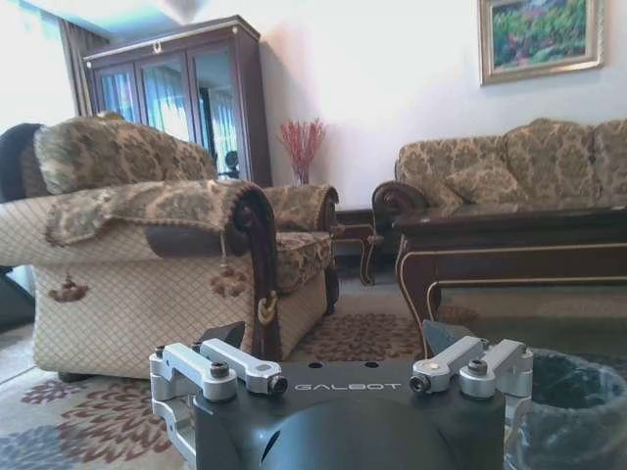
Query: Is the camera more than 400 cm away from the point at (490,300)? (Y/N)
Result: N
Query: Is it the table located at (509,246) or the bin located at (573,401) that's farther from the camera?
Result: the table
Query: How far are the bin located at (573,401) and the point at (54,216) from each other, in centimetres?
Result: 135.8 cm
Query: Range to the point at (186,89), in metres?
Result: 3.174 m
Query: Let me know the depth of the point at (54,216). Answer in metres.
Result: 1.123 m
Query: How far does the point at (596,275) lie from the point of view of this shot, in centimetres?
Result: 105.3 cm
